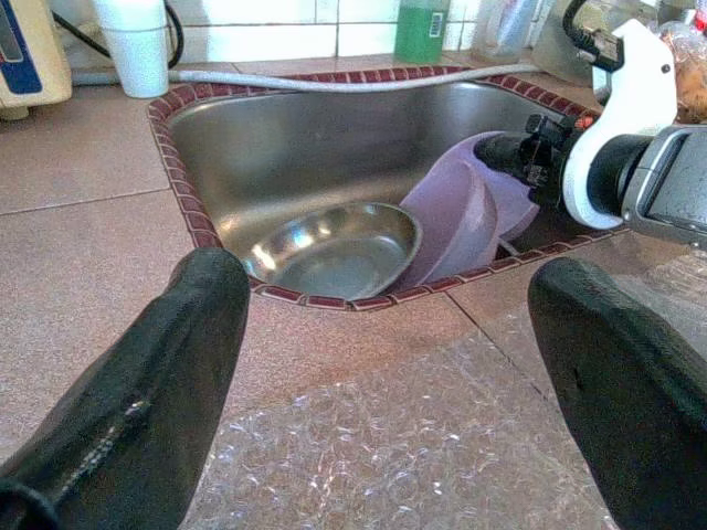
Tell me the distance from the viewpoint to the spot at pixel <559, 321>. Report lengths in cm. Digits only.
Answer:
8.8
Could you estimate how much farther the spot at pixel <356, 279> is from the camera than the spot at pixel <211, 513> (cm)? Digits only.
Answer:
27.9
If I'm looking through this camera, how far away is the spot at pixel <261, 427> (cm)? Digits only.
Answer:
15.7
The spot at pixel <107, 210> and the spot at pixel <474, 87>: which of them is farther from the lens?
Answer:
spot at pixel <474, 87>
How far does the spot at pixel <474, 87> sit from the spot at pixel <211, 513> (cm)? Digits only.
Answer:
55.3
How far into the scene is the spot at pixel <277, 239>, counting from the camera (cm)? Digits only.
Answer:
44.2
